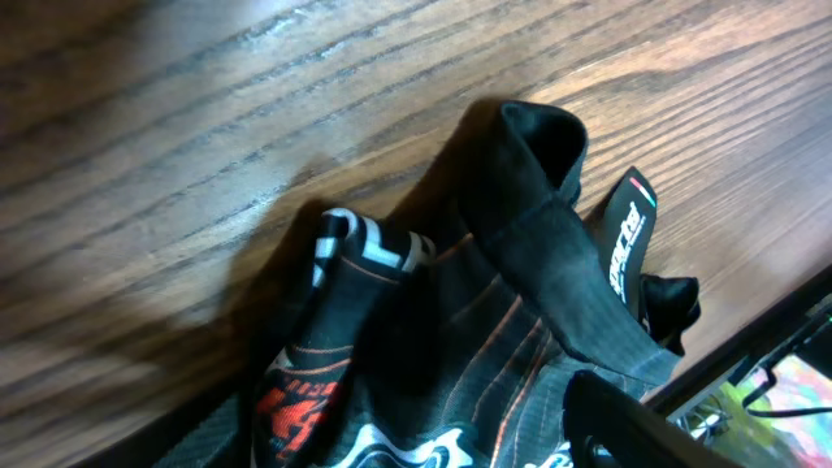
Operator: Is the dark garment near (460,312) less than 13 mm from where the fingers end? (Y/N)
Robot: N
